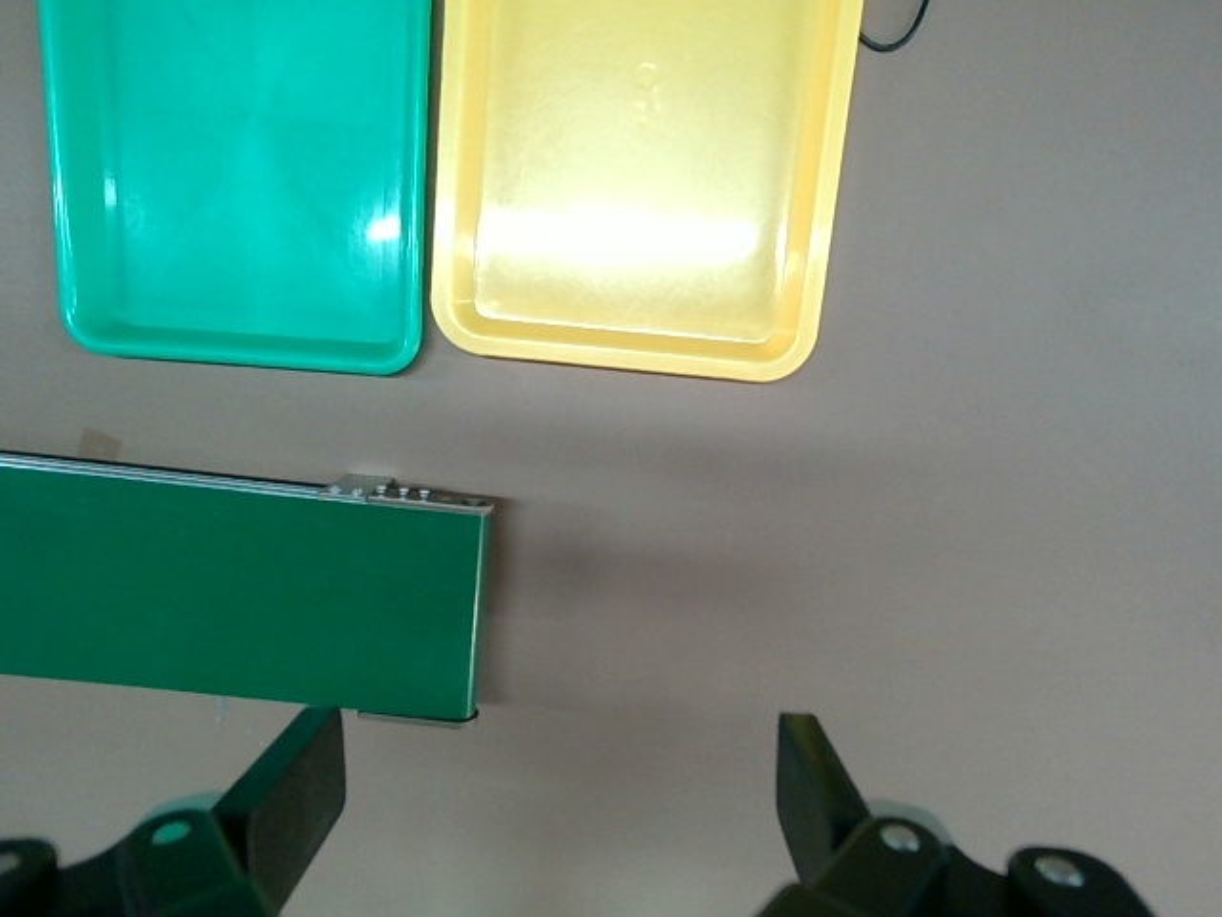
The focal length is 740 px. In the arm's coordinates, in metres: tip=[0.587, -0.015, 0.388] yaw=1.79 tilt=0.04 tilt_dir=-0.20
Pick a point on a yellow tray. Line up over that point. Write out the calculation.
Yellow tray: at (638, 151)
Where the gripper would land: (604, 462)
Offset right in the image ≈ 0.026 m
Offset up in the image ≈ 0.219 m
Image right, in the arm's axes = (cos(yaw), sin(yaw)) = (cos(1.79), sin(1.79)) = (-0.217, 0.976)
Image up, in the arm's axes = (-sin(yaw), cos(yaw)) = (-0.976, -0.217)
Move = offset right × image right + offset up × image up = 0.026 × (-0.217, 0.976) + 0.219 × (-0.976, -0.217) = (-0.219, -0.022) m
Goal = tip + move = (0.587, -0.015) + (-0.219, -0.022) = (0.368, -0.037) m
Distance to move = √((-0.219)² + (-0.022)²) = 0.220 m
Lined up to begin with (within 0.02 m)? 0.220 ≥ 0.02, so no
